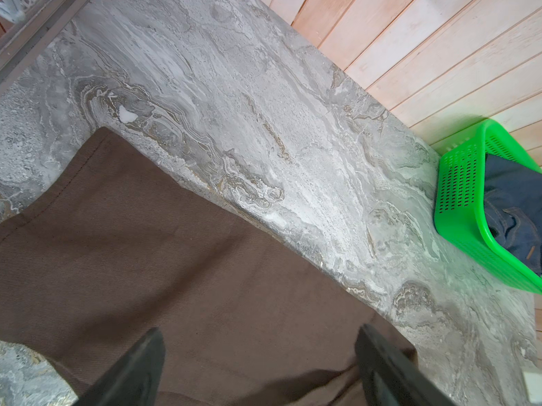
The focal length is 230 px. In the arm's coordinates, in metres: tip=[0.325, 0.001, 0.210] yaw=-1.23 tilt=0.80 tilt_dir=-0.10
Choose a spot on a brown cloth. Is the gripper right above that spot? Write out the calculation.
Brown cloth: pixel (120, 257)
Going straight down, the gripper lands at: (188, 294)
Gap right in the image ~ -0.073 m
Gap up in the image ~ 0.039 m
Image right, in the arm's axes = (cos(yaw), sin(yaw)) = (cos(-1.23), sin(-1.23)) = (0.334, -0.942)
Image up, in the arm's axes = (-sin(yaw), cos(yaw)) = (0.942, 0.334)
Move = gap right * image right + gap up * image up = -0.073 * (0.334, -0.942) + 0.039 * (0.942, 0.334) = (0.012, 0.082) m
Goal = tip + move = (0.325, 0.001) + (0.012, 0.082) = (0.337, 0.083) m
Length of the move = sqrt(0.012**2 + 0.082**2) = 0.083 m
Lined up (within 0.02 m)? 0.083 >= 0.02, so no
